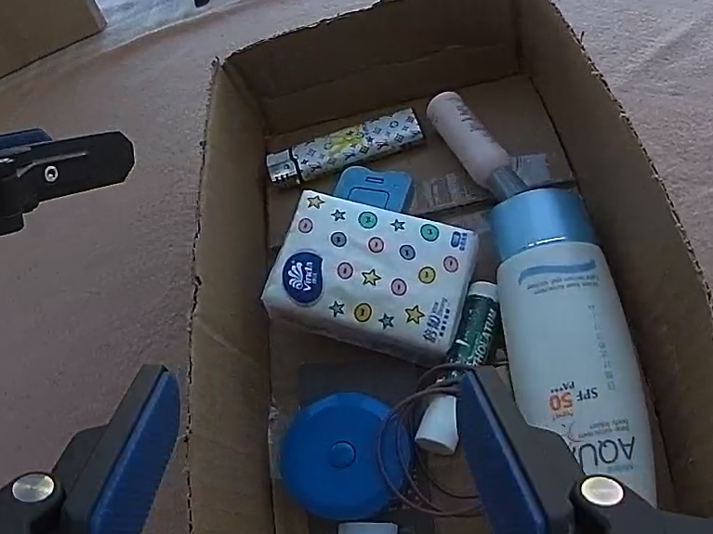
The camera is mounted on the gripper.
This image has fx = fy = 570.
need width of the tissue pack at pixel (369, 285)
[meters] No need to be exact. approx. 0.07 meters
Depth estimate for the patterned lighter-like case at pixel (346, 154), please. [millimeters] approx. 286 millimeters
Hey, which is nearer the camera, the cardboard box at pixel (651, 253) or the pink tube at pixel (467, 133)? the cardboard box
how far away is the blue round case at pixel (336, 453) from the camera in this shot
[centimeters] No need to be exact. approx. 20 centimeters
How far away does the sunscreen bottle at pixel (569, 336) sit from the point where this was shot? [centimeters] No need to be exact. approx. 18 centimeters
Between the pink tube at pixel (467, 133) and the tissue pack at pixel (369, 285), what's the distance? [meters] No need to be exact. approx. 0.09 meters
